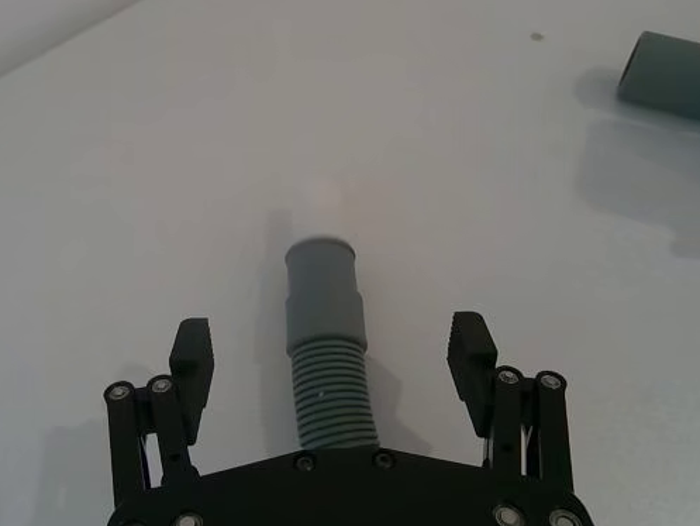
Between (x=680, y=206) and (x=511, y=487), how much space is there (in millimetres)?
185

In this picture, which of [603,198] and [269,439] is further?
[603,198]

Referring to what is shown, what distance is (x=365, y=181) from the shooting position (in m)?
0.228

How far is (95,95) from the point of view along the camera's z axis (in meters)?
0.239

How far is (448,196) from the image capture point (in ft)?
0.754

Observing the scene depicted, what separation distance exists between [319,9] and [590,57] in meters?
0.141

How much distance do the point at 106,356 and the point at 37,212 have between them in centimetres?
6.6

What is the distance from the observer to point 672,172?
253 millimetres

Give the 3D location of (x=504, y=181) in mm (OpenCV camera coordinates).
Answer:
(65, -34, 238)

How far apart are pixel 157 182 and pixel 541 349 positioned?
0.516ft

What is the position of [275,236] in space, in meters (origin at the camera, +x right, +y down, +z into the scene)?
(-0.029, -0.010, 0.210)

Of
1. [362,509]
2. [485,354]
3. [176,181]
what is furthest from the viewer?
[176,181]

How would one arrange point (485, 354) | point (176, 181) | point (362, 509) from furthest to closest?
point (176, 181)
point (485, 354)
point (362, 509)

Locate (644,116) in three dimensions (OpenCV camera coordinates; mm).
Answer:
(139, -69, 270)

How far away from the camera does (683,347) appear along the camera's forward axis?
0.675ft

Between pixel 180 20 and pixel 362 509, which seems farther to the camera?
pixel 180 20

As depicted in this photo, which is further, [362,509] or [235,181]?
[235,181]

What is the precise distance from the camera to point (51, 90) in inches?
9.42

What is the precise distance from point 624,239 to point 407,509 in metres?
0.171

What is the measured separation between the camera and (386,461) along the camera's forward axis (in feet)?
0.365

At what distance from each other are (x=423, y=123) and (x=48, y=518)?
0.680 ft

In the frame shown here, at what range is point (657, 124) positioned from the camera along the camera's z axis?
26.8 centimetres

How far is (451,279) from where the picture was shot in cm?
20.8
